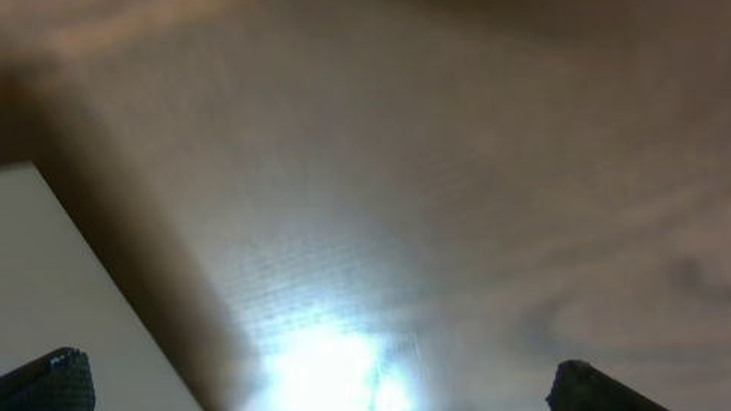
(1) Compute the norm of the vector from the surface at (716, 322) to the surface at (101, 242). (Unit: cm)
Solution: ~31.2 cm
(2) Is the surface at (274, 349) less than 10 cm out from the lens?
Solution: no
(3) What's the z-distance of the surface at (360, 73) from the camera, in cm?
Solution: 23.1 cm, roughly.
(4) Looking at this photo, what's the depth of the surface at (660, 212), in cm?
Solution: I'd estimate 24.4 cm.
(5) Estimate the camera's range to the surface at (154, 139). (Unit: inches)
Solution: It's 9.3 in away.
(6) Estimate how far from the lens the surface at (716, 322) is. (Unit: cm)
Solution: Its depth is about 25.4 cm.
